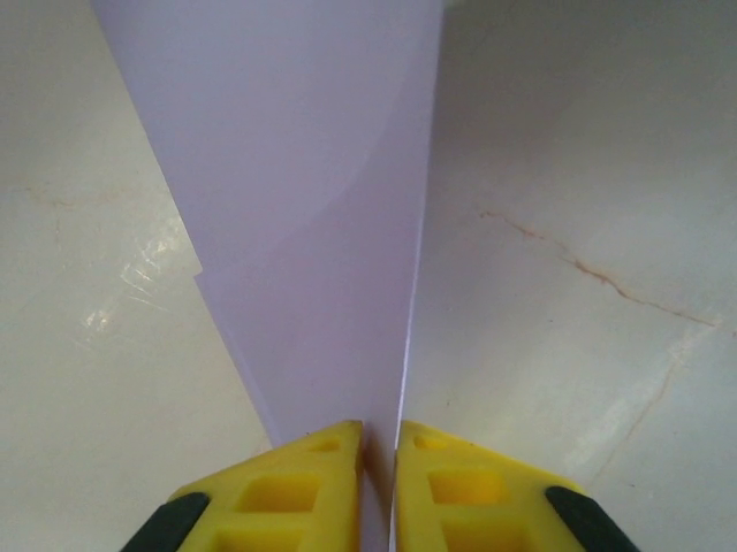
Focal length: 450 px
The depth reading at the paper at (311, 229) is 4.5 inches.
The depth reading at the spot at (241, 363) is 4.5 inches.
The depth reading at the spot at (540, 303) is 4.1 inches.
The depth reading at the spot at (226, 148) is 4.6 inches.
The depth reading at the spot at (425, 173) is 4.3 inches.
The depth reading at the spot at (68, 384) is 4.8 inches.
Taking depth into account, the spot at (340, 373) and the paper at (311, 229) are 1.4 inches apart.
